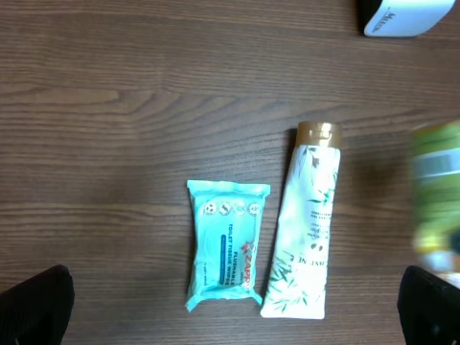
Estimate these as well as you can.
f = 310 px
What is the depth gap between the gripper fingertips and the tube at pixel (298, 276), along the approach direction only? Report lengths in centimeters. 16.7 cm
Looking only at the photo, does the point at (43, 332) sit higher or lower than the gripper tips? lower
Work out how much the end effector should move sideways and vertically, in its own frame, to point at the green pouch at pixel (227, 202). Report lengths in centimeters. 0.3 cm to the left; 9.5 cm down
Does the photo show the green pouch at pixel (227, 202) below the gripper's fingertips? nope
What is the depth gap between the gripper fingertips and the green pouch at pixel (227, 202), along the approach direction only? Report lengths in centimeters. 20.3 cm
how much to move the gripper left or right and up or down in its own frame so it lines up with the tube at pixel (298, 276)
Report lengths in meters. 0.069 m to the right; 0.161 m down
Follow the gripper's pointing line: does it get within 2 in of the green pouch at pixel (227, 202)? nope
